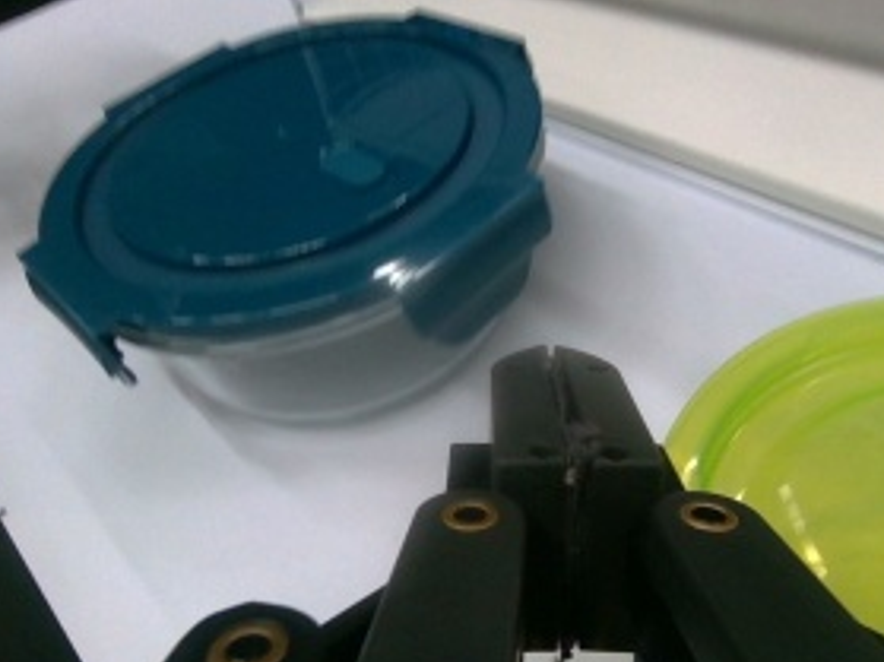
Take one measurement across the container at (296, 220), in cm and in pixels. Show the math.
Actual size ~ 13.8 cm
Edges: (35, 246), (546, 203)
Size in the image = sqrt((546 - 35)**2 + (246 - 203)**2) = 513 px
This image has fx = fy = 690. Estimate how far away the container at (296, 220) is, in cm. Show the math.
Depth = focal length * actual size / size in the image = 690 * 13.8 / 513 = 18.6 cm
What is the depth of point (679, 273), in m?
0.235
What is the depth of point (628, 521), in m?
0.079
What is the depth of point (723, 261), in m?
0.235
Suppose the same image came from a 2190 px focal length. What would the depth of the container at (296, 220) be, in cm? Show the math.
Depth = focal length * actual size / size in the image = 2190 * 13.8 / 513 = 58.9 cm
